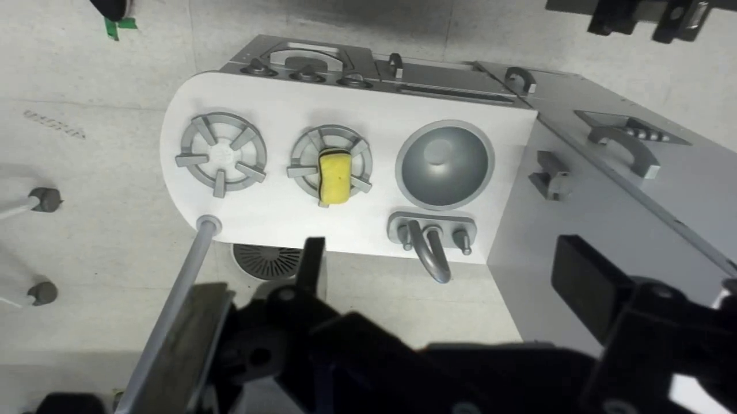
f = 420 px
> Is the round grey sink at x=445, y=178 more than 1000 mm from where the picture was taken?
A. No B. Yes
A. No
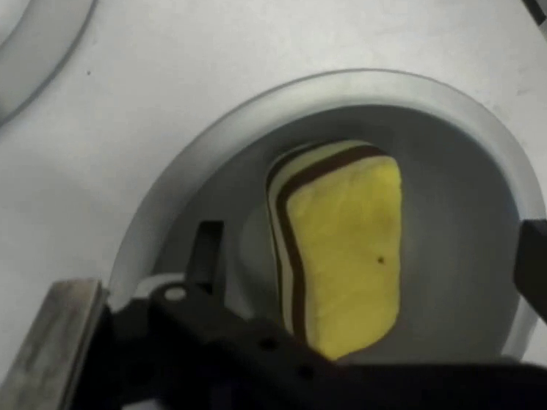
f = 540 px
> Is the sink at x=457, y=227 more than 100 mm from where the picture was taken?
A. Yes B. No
A. Yes
